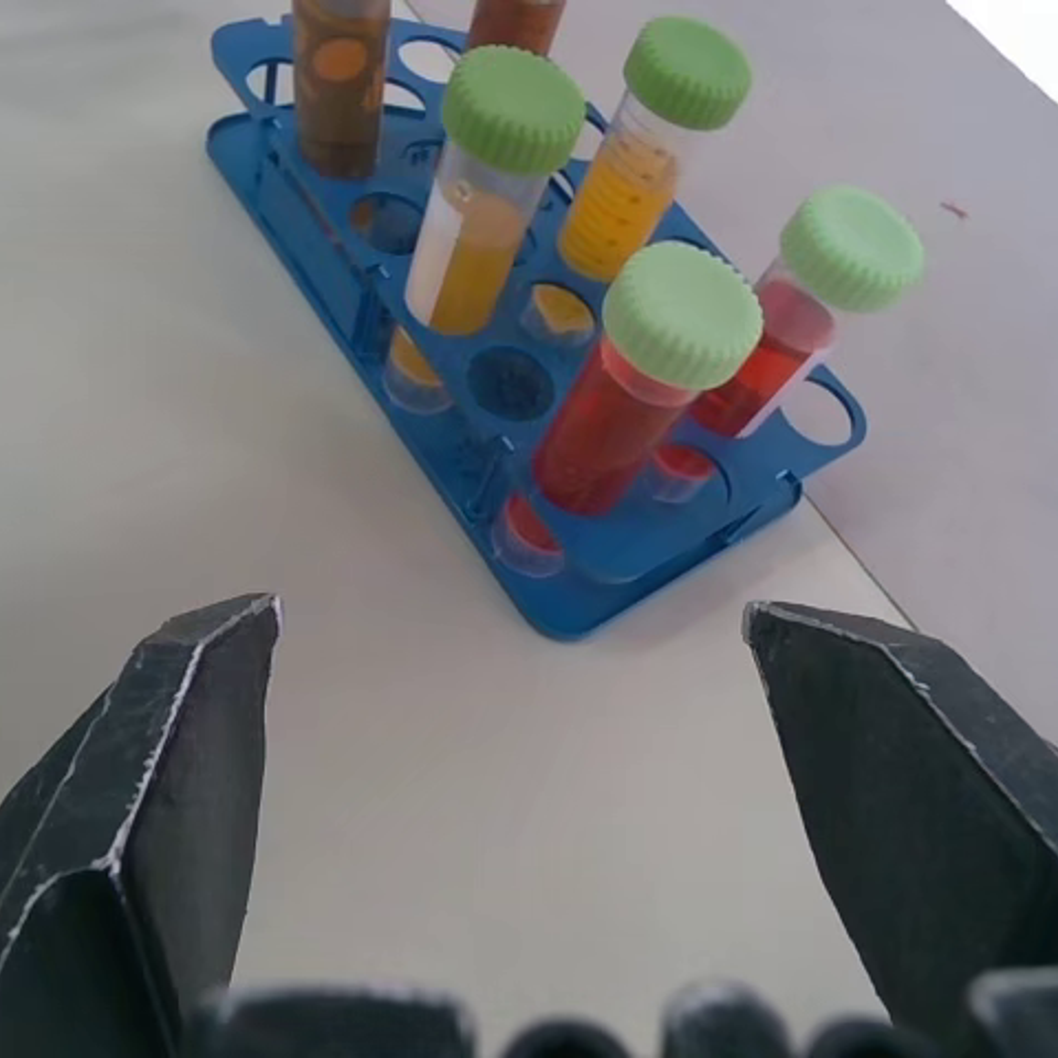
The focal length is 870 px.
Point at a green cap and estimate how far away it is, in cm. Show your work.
Position in the image: (849, 247)
Endpoints: (804, 202), (898, 296)
Span in the image = √((898 − 804)² + (296 − 202)²) = 133 px
Physical span ≈ 3.4 cm
Distance from the camera = focal length × physical span ÷ span in the image = 870 × 3.4 ÷ 133 = 22.2 cm
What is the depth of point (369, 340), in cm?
29.6
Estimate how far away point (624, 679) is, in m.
0.280
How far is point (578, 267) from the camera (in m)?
0.280
